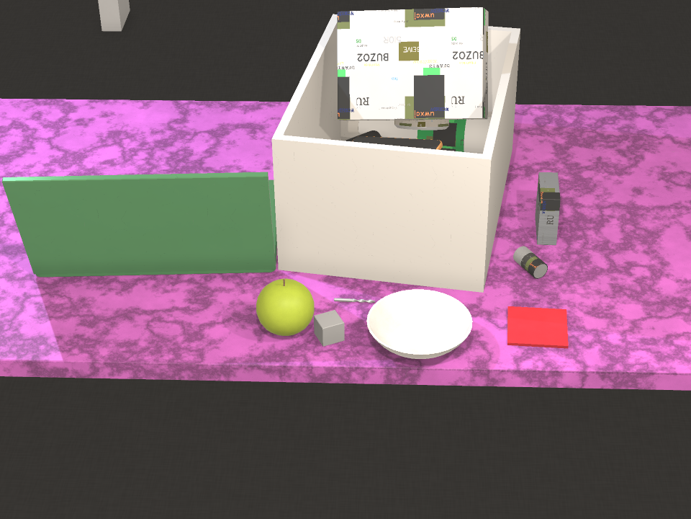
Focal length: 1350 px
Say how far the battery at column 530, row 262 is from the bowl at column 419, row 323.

Approx. 0.20 m

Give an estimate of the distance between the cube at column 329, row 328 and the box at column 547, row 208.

Approx. 0.39 m

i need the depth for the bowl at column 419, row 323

Approx. 1.86 m

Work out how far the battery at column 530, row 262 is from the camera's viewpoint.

Approx. 1.94 m

